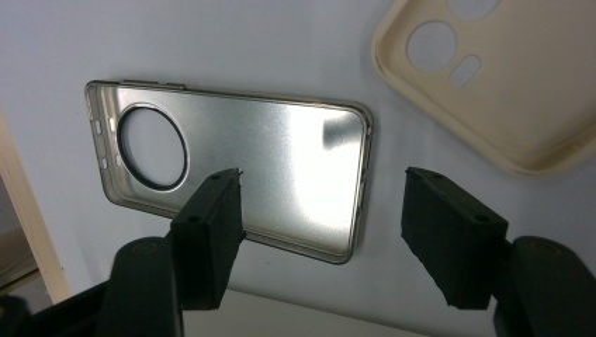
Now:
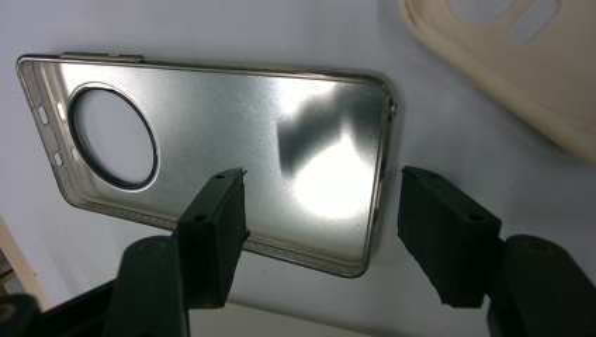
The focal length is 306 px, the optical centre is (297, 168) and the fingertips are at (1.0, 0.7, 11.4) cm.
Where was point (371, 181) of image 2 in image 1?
[354, 183]
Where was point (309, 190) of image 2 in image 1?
[307, 191]
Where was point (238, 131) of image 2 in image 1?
[254, 144]
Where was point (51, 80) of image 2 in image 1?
[108, 100]
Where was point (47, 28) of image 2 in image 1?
[111, 61]
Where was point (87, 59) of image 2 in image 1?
[140, 85]
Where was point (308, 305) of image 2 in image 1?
[304, 292]
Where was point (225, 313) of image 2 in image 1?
[233, 300]
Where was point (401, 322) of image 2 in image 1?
[382, 306]
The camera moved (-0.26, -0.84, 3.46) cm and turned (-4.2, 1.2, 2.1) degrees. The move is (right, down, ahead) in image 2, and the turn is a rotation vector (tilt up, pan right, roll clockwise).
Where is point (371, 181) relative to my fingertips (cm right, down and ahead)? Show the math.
Match in image 1: (354, 183)
Lens distortion: small
Without the rotation = (354, 183) rotated by (4.2, -1.2, -2.1) degrees = (347, 159)
Shift in x = 347 - 371 = -24 px
Pixels from centre = 347 - 297 = 50 px
Depth = (focal length * move right - pixels from centre * move ahead) / shift = (306 * (-0.26) - 50 * 3.46) / (-24) = (-79.56 - 173) / (-24) = -252.56 / (-24) = 10.5 cm
Right of the camera = (x - centre x) * depth / focal length = (371 - 297) * 10.5 / 306 = 2.5 cm
Down from the camera = (y - centre y) * depth / focal length = (181 - 168) * 10.5 / 306 = 0.4 cm
From the fingertips = (right, down, depth) - fingertips = (2.5, 0.4, 10.5) - (1.0, 0.7, 11.4) = (1.5, -0.3, -0.9) cm
Between the fingers? yes
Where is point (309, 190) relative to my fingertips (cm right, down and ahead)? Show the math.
Match in image 1: (307, 191)
Lens distortion: small
Without the rotation = (307, 191) rotated by (4.2, -1.2, -2.1) degrees = (301, 168)
Shift in y = 168 - 190 = -22 px
Pixels from centre = 168 - 168 = 0 px
Depth = (focal length * move down - pixels from centre * move ahead) / shift = (306 * (-0.84) - 0 * 3.46) / (-22) = (-257.04 - 0) / (-22) = -257.04 / (-22) = 11.7 cm
Right of the camera = (x - centre x) * depth / focal length = (309 - 297) * 11.7 / 306 = 0.5 cm
Down from the camera = (y - centre y) * depth / focal length = (190 - 168) * 11.7 / 306 = 0.8 cm
From the fingertips = (right, down, depth) - fingertips = (0.5, 0.8, 11.7) - (1.0, 0.7, 11.4) = (-0.5, 0.1, 0.3) cm
Between the fingers? yes
